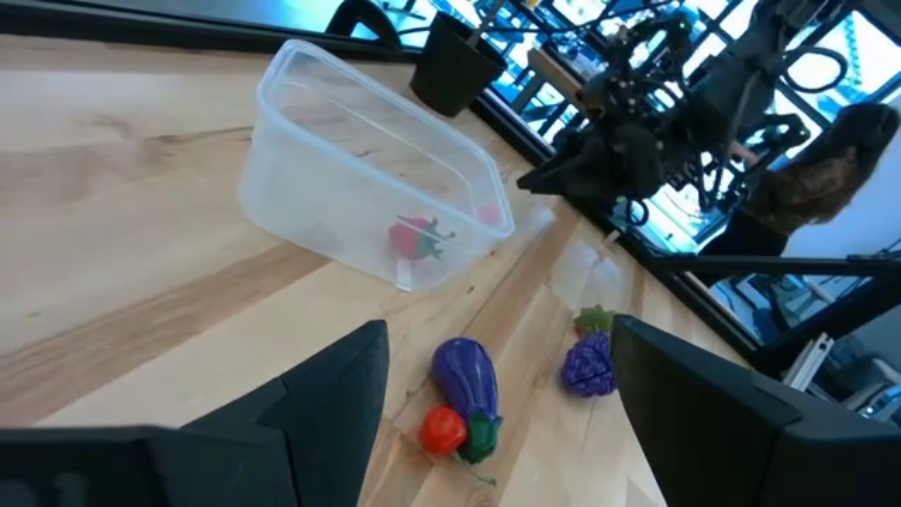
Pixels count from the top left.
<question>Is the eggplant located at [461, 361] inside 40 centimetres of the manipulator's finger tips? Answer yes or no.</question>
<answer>Yes.</answer>
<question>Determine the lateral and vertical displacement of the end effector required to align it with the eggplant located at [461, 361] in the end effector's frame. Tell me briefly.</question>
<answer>Move 0.7 centimetres left and 10.0 centimetres down.</answer>
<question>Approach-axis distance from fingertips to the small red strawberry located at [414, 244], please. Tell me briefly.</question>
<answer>That'd be 18.0 centimetres.</answer>
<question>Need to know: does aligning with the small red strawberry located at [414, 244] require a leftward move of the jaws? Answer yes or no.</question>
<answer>Yes.</answer>
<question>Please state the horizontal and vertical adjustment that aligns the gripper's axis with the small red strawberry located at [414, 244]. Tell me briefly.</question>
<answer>Move the gripper 3.7 centimetres left and 3.6 centimetres down.</answer>
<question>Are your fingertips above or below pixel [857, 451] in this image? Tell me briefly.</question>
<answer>The fingertips appear above pixel [857, 451] in the image.</answer>
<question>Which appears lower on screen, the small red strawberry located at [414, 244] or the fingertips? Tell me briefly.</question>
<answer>In the camera image, the fingertips appear lower than the small red strawberry located at [414, 244].</answer>
